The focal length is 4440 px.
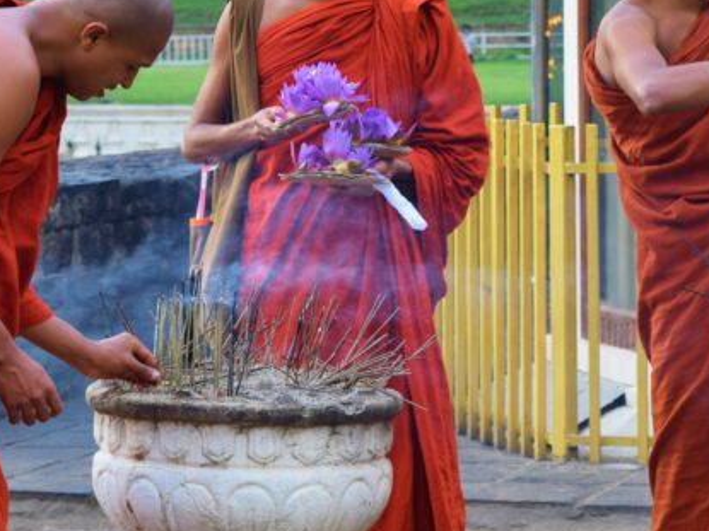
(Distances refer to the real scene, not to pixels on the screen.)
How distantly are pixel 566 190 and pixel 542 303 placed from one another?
0.42m

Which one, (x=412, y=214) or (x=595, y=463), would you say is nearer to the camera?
(x=412, y=214)

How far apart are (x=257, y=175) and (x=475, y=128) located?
561mm

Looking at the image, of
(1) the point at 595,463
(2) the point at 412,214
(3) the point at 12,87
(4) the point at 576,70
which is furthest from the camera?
(4) the point at 576,70

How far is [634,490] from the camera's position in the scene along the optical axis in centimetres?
1431

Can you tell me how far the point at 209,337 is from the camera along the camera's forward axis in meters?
8.83

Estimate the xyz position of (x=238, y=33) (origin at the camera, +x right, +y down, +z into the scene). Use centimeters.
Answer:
(-27, -54, 1024)

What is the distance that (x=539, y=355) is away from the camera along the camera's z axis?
15432mm

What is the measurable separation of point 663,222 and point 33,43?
5.00ft

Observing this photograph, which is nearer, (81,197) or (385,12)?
(385,12)

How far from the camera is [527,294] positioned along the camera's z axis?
15.7 meters

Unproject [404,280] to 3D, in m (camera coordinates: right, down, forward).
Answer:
(0.11, 0.03, 9.99)

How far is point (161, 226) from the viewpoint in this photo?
66.7 ft

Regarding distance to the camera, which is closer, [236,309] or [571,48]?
[236,309]

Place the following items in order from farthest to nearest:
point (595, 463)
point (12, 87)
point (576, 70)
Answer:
point (576, 70) > point (595, 463) > point (12, 87)

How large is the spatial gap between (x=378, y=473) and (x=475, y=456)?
274 inches

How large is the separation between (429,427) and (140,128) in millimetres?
57963

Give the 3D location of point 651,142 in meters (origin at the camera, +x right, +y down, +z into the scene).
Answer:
(0.61, -0.25, 9.06)

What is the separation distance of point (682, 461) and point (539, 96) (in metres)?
10.9

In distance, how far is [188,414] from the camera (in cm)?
852

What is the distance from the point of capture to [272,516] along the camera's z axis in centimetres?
850

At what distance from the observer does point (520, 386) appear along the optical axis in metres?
15.8

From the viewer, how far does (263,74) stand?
33.4 ft
